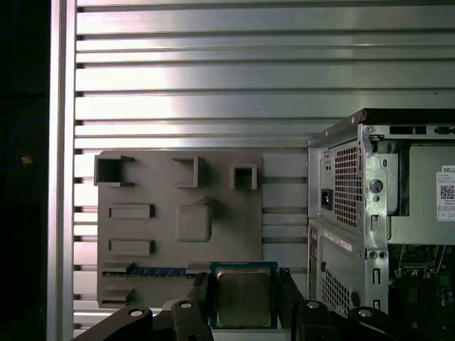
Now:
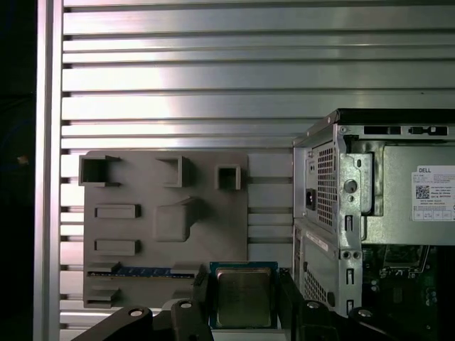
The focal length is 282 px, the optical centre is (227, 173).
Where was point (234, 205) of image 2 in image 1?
[248, 205]
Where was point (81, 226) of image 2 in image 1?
[95, 227]
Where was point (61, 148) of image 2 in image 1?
[74, 148]
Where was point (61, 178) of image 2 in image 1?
[74, 178]
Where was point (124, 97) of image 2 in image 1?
[138, 97]
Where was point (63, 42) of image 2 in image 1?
[76, 42]
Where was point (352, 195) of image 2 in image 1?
[378, 195]
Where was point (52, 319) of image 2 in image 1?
[65, 319]
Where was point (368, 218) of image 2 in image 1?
[393, 218]
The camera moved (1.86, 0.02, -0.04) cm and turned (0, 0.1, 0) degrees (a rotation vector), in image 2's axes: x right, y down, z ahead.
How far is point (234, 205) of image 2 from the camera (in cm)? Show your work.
In image 1: (248, 205)
Lens distortion: small
With the camera's turn undone = (248, 205) rotated by (0, -0.1, 0) degrees = (248, 205)
Shift in x = 248 - 234 = 14 px
Pixels from centre = 248 - 227 = 21 px
Depth = (focal length * move right - pixels from centre * move ahead) / shift = (282 * 1.86 - 21 * (-0.04)) / 14 = (524.52 - (-0.84)) / 14 = 525.36 / 14 = 37.5 cm
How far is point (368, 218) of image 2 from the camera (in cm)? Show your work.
In image 1: (393, 218)
Lens distortion: small
With the camera's turn undone = (393, 218) rotated by (0, -0.1, 0) degrees = (392, 218)
Shift in x = 392 - 368 = 24 px
Pixels from centre = 392 - 227 = 165 px
Depth = (focal length * move right - pixels from centre * move ahead) / shift = (282 * 1.86 - 165 * (-0.04)) / 24 = (524.52 - (-6.6)) / 24 = 531.12 / 24 = 22.1 cm
